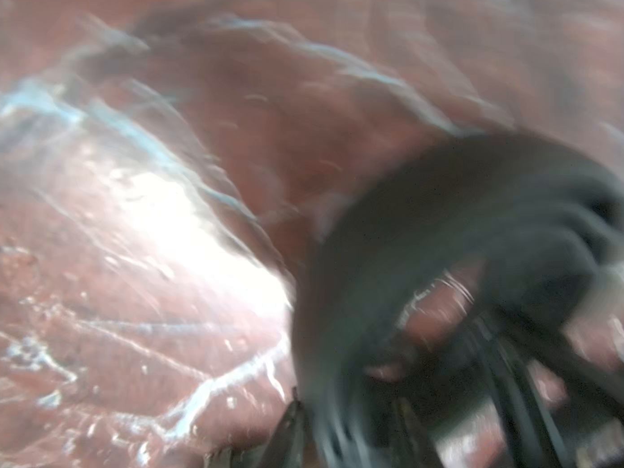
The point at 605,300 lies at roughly 17cm from the camera.
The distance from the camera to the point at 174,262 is 11cm.
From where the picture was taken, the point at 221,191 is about 10cm away.
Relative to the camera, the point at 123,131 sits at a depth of 9cm.
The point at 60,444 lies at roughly 14cm from the camera.
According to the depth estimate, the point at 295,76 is 8cm from the camera.
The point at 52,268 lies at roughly 10cm from the camera.
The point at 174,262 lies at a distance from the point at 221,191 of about 3cm.
